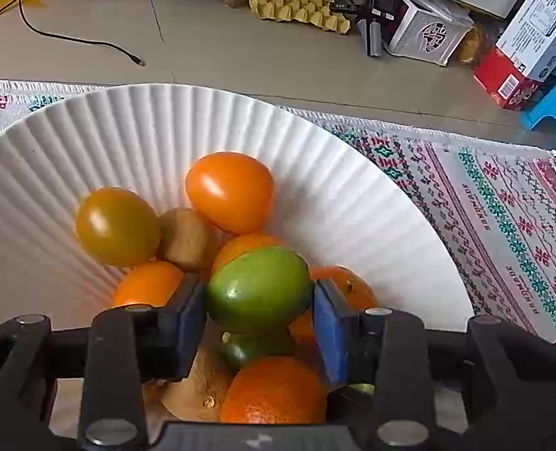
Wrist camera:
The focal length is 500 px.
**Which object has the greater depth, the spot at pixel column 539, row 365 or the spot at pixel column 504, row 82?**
spot at pixel column 504, row 82

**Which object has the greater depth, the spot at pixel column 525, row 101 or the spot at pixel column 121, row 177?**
spot at pixel column 525, row 101

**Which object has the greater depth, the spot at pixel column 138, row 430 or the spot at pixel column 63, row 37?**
spot at pixel column 63, row 37

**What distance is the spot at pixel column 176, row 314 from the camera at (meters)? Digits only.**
0.110

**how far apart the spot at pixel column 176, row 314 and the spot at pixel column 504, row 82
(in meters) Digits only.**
1.474

